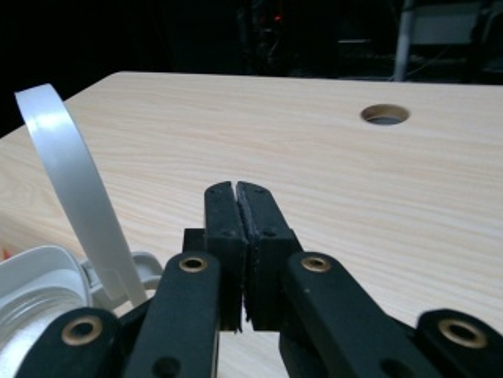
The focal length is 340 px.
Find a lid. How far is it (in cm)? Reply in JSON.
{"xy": [71, 185], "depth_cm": 9.0}
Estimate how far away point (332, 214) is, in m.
0.282
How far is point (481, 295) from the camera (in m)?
0.206
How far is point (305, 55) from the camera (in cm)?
186.3
